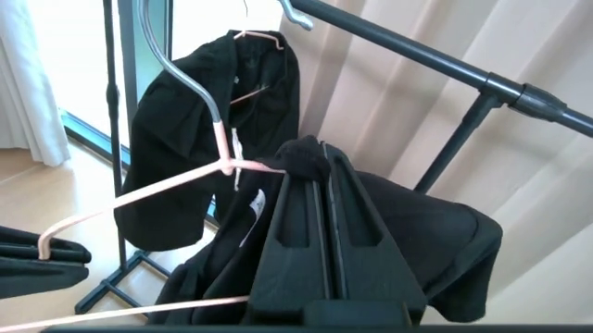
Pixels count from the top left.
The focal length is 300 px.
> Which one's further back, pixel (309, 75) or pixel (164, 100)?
pixel (309, 75)
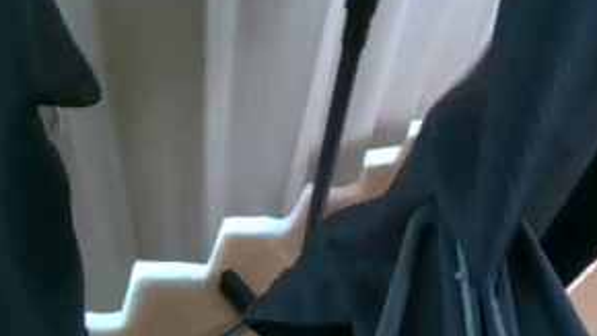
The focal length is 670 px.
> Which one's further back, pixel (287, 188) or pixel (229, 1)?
pixel (287, 188)
